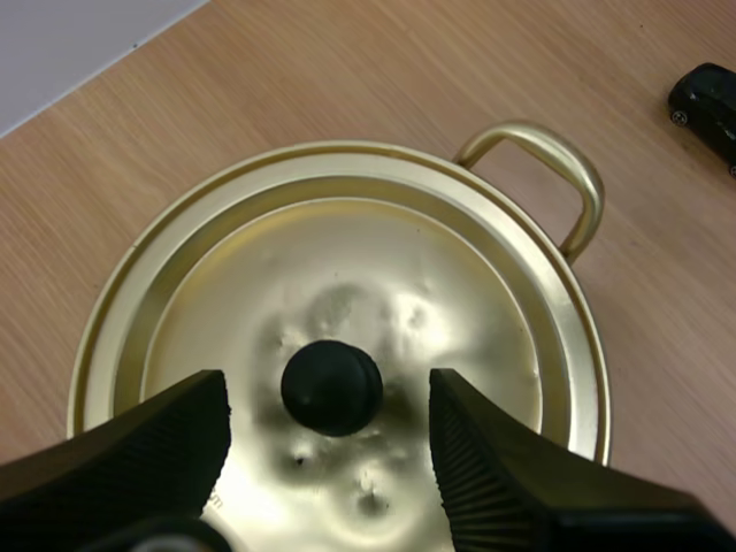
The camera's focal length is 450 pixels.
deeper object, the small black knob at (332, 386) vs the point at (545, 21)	The point at (545, 21).
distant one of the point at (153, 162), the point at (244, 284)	The point at (153, 162).
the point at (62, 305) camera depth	0.225 m.
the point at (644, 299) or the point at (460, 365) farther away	The point at (644, 299).
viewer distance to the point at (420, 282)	0.153 m.
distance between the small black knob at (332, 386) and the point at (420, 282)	0.052 m.
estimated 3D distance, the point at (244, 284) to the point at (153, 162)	0.132 m.
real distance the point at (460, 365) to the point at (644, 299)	0.133 m.
